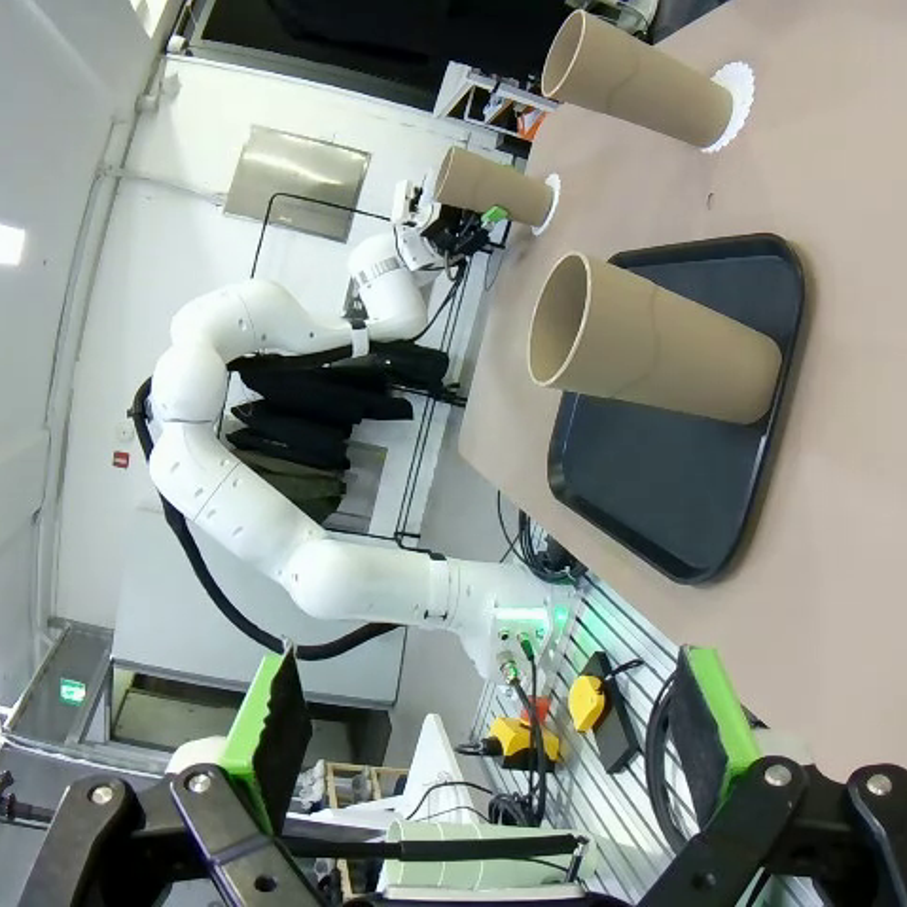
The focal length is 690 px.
**Question:** Can you work out the 3D position of the cup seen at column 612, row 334 relative to the camera? Please use x right, y down, z forward and give the numbers in cm.
**Answer:** [8.2, -7.6, 38.1]

